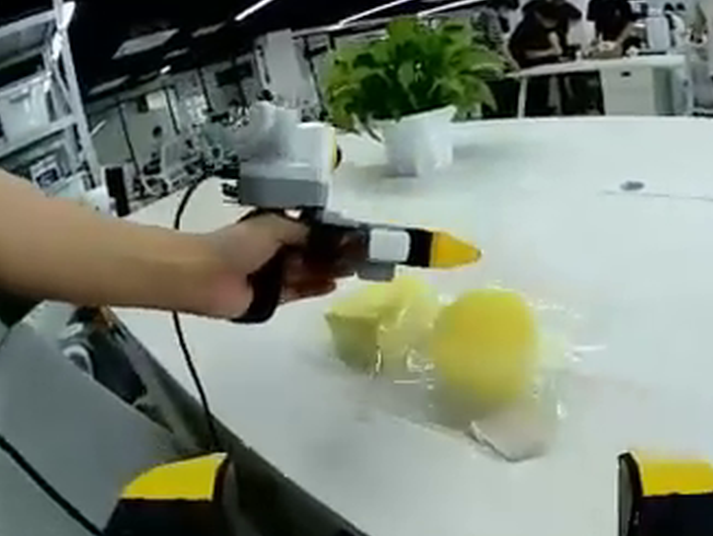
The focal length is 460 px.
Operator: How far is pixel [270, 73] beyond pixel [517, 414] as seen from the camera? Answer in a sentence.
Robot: The depth of pixel [270, 73] exceeds that of pixel [517, 414] by 526.0 centimetres.
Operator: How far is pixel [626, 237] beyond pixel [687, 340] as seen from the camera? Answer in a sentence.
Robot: The depth of pixel [626, 237] exceeds that of pixel [687, 340] by 17.1 centimetres.
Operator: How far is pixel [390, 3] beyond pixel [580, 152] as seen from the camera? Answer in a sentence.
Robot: The depth of pixel [390, 3] exceeds that of pixel [580, 152] by 446.7 centimetres.
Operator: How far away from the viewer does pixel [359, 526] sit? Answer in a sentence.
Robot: The distance from the camera to pixel [359, 526] comes out to 24.8 centimetres.
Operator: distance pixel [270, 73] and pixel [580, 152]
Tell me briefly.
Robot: As the crow flies, pixel [270, 73] to pixel [580, 152] is 550.4 centimetres.
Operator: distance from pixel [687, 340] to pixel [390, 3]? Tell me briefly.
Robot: distance from pixel [687, 340] to pixel [390, 3] is roughly 607.2 centimetres
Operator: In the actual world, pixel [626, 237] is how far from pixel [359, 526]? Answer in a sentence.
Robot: The direct distance between pixel [626, 237] and pixel [359, 526] works out to 41.7 centimetres.
